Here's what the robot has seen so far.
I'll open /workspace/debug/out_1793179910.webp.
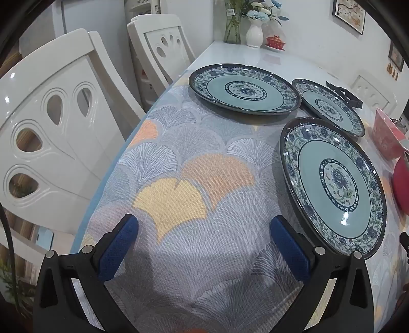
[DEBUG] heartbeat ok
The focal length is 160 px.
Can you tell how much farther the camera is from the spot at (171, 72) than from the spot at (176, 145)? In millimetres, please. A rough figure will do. 276
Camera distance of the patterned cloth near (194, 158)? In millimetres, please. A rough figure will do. 138
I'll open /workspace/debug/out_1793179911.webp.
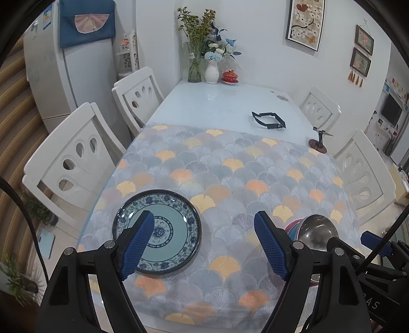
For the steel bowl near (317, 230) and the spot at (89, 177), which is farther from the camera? spot at (89, 177)
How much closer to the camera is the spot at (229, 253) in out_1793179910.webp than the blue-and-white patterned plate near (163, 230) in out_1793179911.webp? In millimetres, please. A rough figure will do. 189
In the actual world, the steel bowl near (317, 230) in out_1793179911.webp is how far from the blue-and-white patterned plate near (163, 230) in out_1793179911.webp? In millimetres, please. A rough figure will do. 287
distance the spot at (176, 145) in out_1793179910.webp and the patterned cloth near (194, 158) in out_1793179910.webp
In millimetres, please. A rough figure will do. 24
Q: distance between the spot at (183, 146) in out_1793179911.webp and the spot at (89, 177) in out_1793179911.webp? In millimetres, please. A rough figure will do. 331
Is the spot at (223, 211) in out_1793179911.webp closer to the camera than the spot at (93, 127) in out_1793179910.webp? no
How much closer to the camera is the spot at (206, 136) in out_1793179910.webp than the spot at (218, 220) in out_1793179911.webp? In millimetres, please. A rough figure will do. 164
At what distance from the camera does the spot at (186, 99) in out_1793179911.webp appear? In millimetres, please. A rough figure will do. 731
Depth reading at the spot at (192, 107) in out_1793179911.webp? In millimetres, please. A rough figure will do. 667
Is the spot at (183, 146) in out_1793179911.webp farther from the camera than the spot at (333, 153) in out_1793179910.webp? yes
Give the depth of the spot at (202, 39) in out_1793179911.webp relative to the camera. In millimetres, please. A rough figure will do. 729
